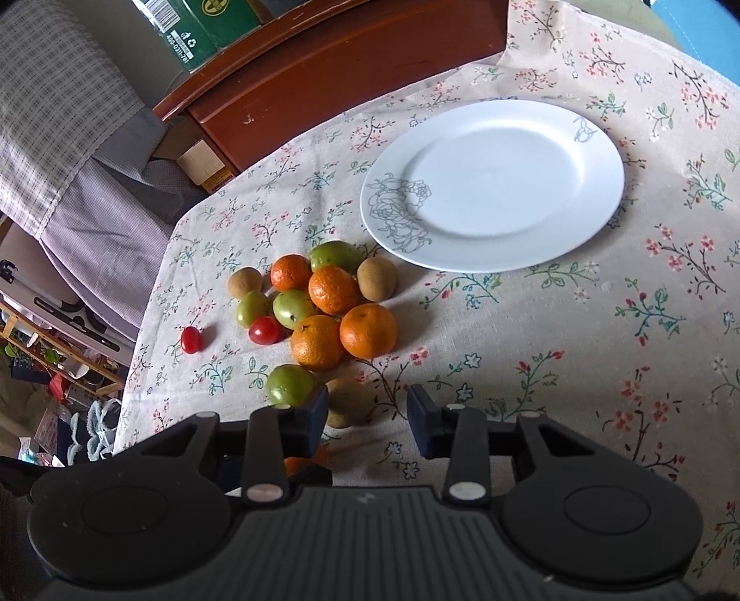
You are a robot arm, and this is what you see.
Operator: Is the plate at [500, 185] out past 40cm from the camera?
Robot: Nope
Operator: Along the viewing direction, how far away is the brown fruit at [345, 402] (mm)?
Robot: Approximately 174mm.
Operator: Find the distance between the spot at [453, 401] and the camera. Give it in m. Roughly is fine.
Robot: I'd say 0.17m.
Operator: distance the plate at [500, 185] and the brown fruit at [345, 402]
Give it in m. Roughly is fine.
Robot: Around 0.18m.
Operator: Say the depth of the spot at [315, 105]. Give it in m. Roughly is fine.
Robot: It's roughly 0.37m from the lens.
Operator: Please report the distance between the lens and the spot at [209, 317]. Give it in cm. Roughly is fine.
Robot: The depth is 30cm.
